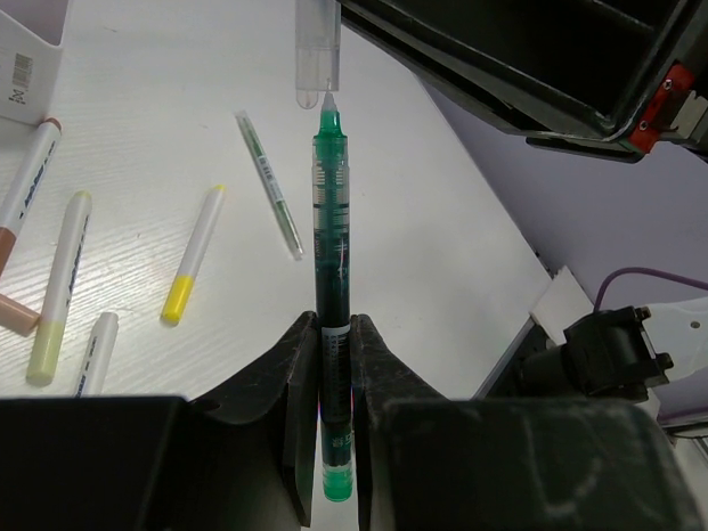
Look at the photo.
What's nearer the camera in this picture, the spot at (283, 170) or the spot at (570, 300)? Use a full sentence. In the depth comparison of the spot at (283, 170) and the spot at (570, 300), the closer one is the spot at (283, 170).
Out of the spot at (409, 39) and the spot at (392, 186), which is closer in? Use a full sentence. Measured from the camera, the closer of the spot at (409, 39) and the spot at (392, 186) is the spot at (409, 39).
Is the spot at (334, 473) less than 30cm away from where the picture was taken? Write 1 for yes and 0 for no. 1
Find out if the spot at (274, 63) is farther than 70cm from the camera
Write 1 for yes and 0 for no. 0
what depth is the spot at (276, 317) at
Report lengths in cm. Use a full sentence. From the viewpoint of this photo, the spot at (276, 317) is 34.9cm away.
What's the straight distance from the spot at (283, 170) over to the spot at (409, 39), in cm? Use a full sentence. From the spot at (283, 170) to the spot at (409, 39) it is 33.8cm.
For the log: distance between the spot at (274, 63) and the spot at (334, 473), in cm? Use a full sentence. The distance separating the spot at (274, 63) and the spot at (334, 473) is roughly 47.2cm.
